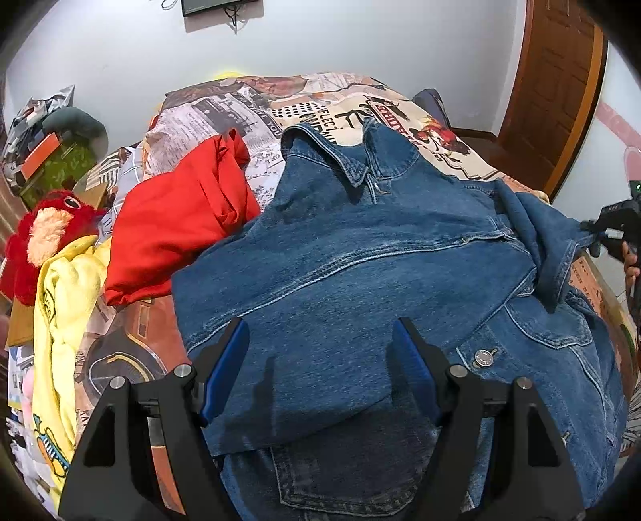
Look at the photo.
[INFO] 3D dist point (287, 463) to point (210, 84): 30 inches
[INFO] point (118, 295) range from camera: 9 inches
[INFO] point (287, 463) depth (from camera): 4 inches
[INFO] less depth (point (210, 84) vs point (388, 359)): point (388, 359)
